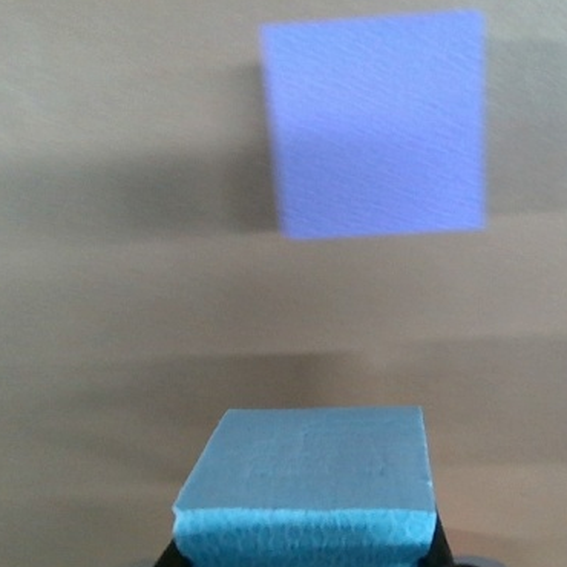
grip width for the blue block at column 376, row 97 (centimeters): 5.8
distance from camera to the blue block at column 376, row 97 (centimeters): 15.9
